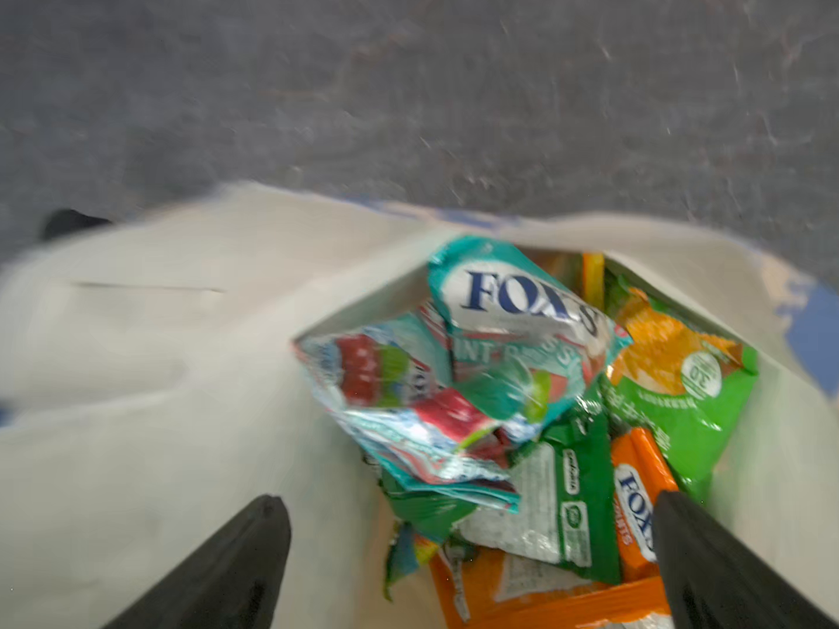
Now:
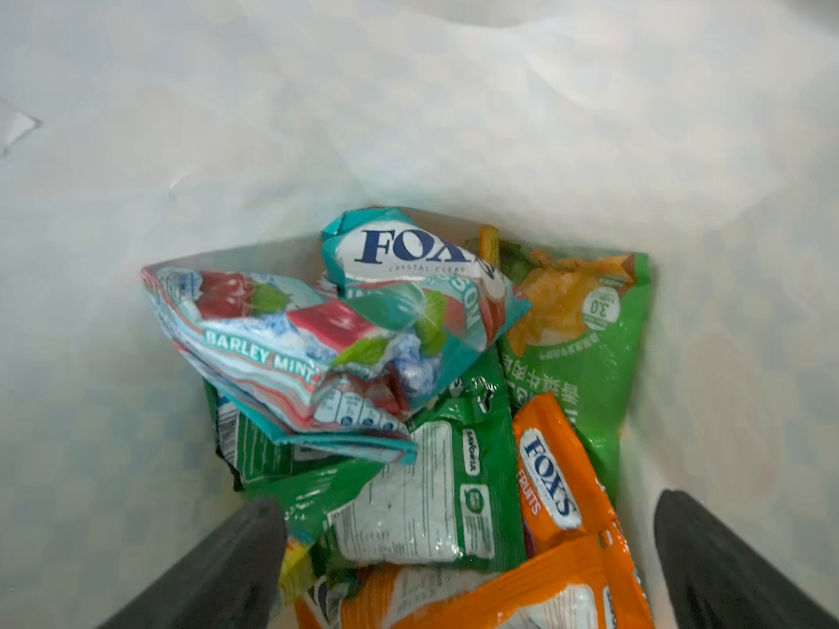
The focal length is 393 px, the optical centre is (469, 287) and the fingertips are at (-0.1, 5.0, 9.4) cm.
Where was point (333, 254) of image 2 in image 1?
[440, 293]
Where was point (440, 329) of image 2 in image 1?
[543, 405]
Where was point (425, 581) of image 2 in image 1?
[528, 570]
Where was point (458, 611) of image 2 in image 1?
[558, 609]
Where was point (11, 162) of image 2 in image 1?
[207, 318]
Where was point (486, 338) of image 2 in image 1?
[584, 386]
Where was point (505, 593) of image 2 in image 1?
[597, 606]
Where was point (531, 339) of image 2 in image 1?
[628, 373]
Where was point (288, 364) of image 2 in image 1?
[417, 446]
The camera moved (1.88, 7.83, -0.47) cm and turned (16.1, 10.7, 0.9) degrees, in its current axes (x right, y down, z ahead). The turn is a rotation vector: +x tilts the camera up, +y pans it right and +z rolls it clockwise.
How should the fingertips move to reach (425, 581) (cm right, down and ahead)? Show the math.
Same point in image 1: (528, 570)
Lens distortion: small
With the camera's turn undone = (528, 570) rotated by (-16.1, -10.7, -0.9) degrees = (467, 780)
Disparity in y = 780 - 581 = 199 px
Pixels from centre = 780 - 287 = 493 px
Depth = (focal length * move down - pixels from centre * move ahead) / disparity = (393 * 7.83 - 493 * (-0.47)) / 199 = (3077.19 - (-231.71)) / 199 = 3308.9 / 199 = 16.6 cm
Right of the camera ≈ -1.8 cm
Down from the camera ≈ 11.7 cm
Offset = (right, down, depth) - fingertips = (-1.8, 11.7, 16.6) - (-0.1, 5.0, 9.4) = (-1.7, 6.7, 7.2) cm
Between the fingers? no
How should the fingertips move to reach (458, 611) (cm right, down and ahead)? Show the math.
Same point in image 1: (558, 609)
Lens distortion: small
With the camera's turn undone = (558, 609) rotated by (-16.1, -10.7, -0.9) degrees = (508, 838)
Disparity in y = 838 - 611 = 227 px
Pixels from centre = 838 - 287 = 551 px
Depth = (focal length * move down - pixels from centre * move ahead) / disparity = (393 * 7.83 - 551 * (-0.47)) / 227 = (3077.19 - (-258.97)) / 227 = 3336.16 / 227 = 14.7 cm
Right of the camera ≈ -0.4 cm
Down from the camera ≈ 11.4 cm
Offset = (right, down, depth) - fingertips = (-0.4, 11.4, 14.7) - (-0.1, 5.0, 9.4) = (-0.3, 6.4, 5.3) cm
Between the fingers? no
